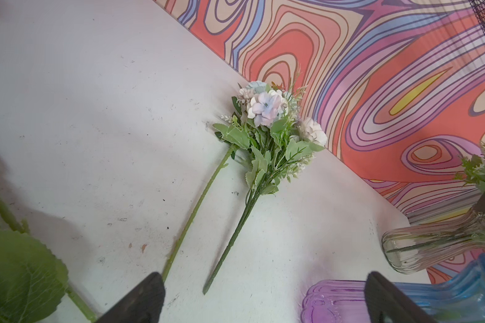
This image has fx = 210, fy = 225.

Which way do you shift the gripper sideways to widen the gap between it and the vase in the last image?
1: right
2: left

2

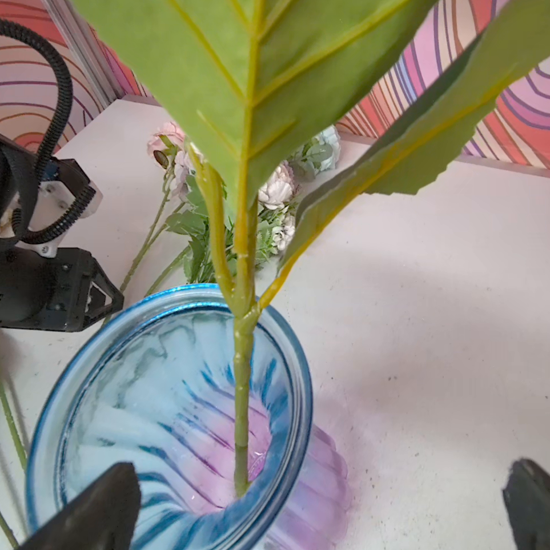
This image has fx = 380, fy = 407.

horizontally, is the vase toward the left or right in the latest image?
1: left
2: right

1

